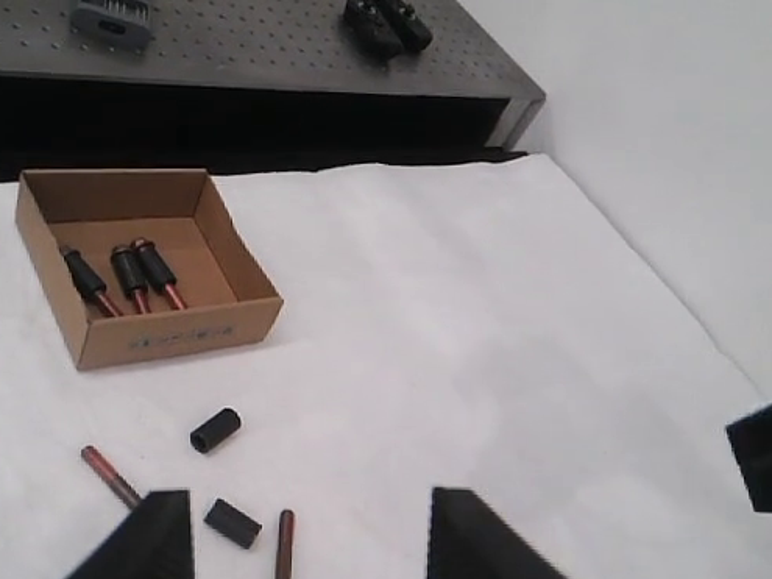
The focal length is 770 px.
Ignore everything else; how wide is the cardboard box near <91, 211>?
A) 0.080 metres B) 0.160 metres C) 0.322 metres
B) 0.160 metres
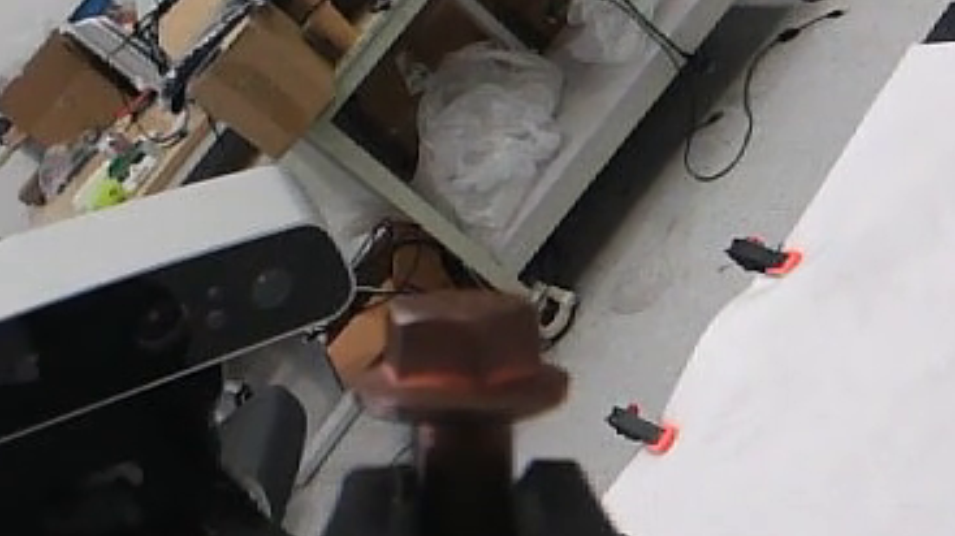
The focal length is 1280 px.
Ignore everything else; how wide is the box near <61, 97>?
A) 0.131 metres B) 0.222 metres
B) 0.222 metres
